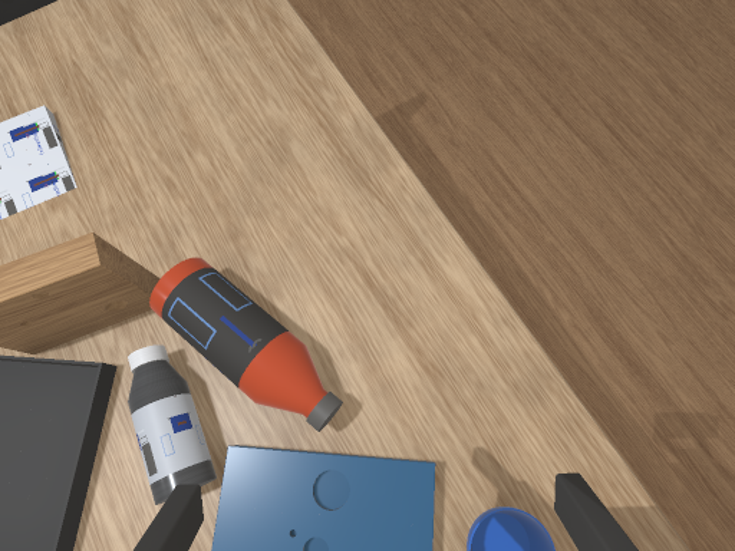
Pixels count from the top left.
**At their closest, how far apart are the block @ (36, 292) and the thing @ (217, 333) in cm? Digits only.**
1.3

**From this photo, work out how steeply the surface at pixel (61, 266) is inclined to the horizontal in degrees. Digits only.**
0

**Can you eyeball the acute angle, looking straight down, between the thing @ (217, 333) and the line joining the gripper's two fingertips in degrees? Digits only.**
41

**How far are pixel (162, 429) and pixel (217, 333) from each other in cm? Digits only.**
8.3

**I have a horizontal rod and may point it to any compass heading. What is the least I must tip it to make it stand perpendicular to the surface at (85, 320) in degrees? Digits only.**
0

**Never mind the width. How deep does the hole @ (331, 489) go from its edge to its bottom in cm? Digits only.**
0.6

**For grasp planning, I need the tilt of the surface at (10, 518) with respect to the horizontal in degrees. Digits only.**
0

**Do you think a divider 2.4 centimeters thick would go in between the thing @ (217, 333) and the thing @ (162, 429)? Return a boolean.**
false

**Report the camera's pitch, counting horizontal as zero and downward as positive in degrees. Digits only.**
71

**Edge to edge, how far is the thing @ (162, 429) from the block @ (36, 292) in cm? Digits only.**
4.5

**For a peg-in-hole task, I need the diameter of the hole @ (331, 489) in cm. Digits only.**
2.9

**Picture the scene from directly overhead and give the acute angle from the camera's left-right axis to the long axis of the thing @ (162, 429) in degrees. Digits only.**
66

